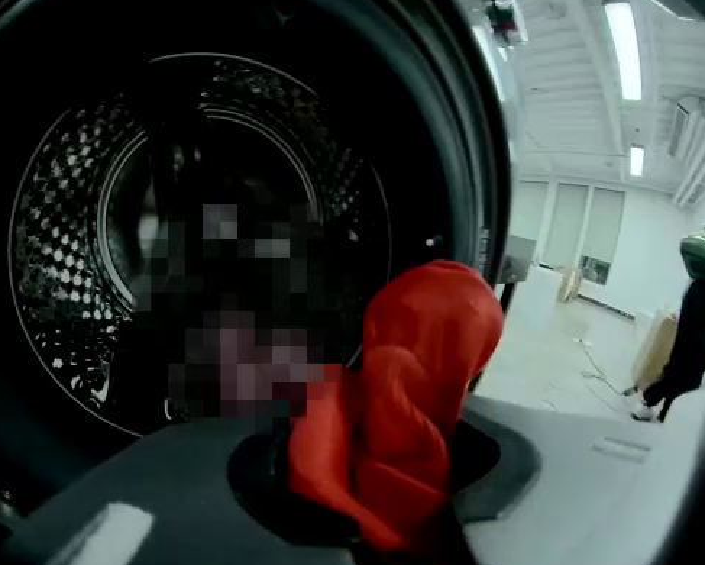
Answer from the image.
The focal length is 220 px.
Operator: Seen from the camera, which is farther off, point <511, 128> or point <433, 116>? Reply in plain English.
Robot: Point <511, 128> lies farther out.
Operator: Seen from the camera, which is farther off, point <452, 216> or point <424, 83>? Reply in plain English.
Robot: Point <452, 216> lies farther out.
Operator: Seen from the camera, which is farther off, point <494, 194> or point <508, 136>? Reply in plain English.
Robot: Point <494, 194> lies farther out.
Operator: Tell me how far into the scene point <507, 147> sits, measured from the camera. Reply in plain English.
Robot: Roughly 5.9 inches.
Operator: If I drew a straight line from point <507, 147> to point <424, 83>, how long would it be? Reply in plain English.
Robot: They're about 4.2 inches apart.
